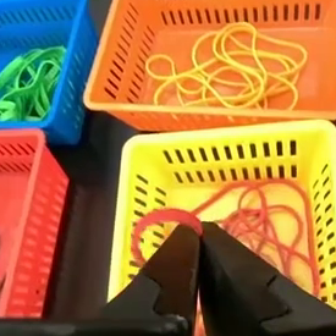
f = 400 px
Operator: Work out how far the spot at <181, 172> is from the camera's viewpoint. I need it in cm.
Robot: 24.6 cm from the camera.
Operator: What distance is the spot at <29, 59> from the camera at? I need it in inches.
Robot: 12.6 in from the camera.
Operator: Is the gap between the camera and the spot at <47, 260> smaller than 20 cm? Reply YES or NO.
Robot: NO
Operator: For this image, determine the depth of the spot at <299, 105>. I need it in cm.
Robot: Its depth is about 25.7 cm.
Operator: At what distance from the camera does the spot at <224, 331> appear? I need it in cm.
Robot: It's about 7.6 cm away.
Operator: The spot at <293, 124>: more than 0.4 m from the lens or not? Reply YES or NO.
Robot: NO
